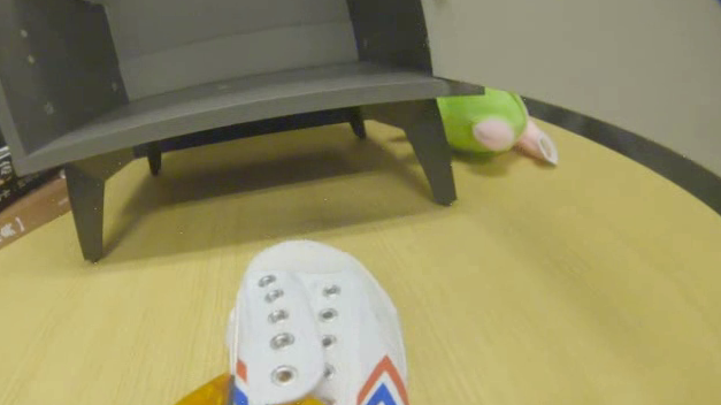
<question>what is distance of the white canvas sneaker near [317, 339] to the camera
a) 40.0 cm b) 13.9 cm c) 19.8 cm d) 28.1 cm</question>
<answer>b</answer>
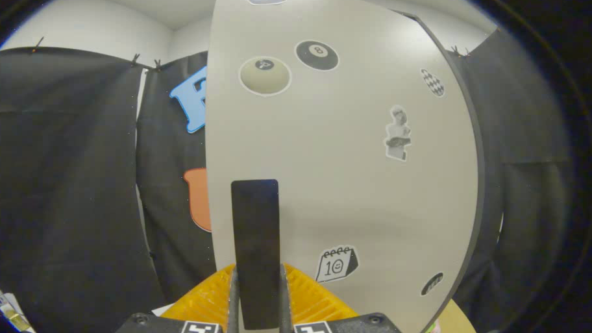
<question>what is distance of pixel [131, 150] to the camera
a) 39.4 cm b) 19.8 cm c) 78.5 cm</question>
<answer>c</answer>
